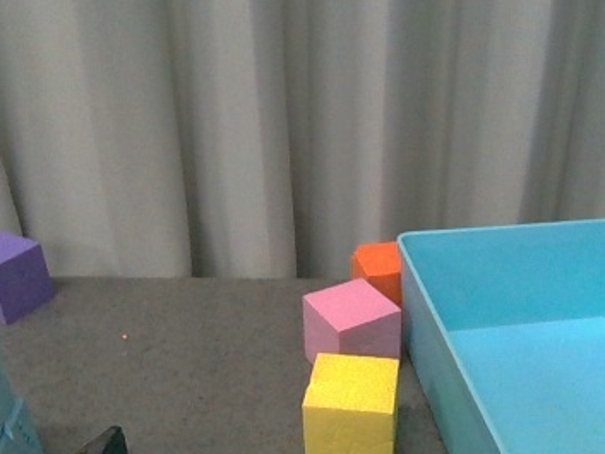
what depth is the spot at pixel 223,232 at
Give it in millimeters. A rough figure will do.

742

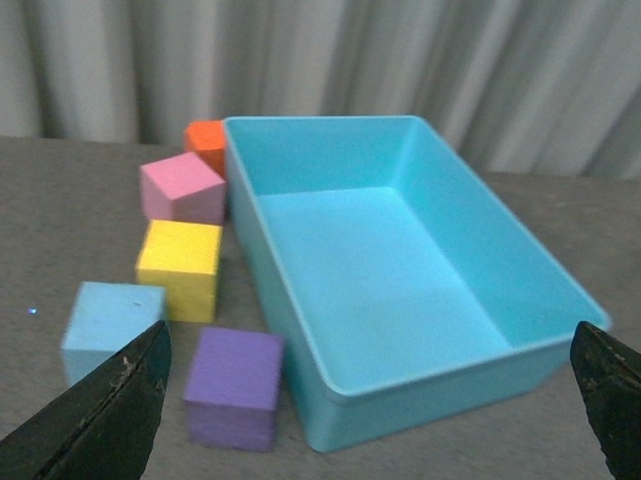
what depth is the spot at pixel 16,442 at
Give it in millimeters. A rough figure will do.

67

